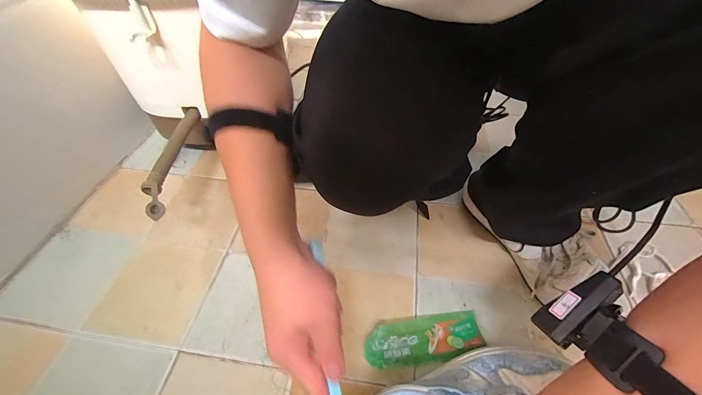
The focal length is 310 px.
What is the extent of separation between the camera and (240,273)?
1.541 ft

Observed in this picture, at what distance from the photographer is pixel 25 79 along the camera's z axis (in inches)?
20.35

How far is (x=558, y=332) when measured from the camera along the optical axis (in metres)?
0.246

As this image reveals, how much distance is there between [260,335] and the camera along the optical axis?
1.325 ft

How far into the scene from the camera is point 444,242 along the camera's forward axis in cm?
50.5

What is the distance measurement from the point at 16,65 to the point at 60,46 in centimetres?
8.5

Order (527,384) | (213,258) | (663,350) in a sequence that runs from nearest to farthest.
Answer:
(663,350) < (527,384) < (213,258)

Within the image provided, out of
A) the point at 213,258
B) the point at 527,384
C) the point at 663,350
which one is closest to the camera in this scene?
the point at 663,350

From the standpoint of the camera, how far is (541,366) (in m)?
0.329

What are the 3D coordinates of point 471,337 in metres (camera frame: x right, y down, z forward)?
(0.158, 0.183, 0.399)

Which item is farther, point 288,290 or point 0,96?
point 0,96

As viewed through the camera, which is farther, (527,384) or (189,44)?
(189,44)

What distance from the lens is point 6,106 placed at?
20.50 inches

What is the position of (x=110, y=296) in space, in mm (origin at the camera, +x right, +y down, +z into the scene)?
(-354, 146, 450)

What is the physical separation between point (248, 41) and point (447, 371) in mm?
387

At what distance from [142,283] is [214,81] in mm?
353

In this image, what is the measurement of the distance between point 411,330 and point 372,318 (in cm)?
5.5

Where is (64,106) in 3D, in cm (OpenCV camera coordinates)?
(-58.8, -18.6, 62.7)

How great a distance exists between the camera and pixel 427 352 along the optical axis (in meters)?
0.385

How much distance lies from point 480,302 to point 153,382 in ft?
1.439

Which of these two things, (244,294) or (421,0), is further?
(244,294)

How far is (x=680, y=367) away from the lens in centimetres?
17.6

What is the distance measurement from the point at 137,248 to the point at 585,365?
0.601 m
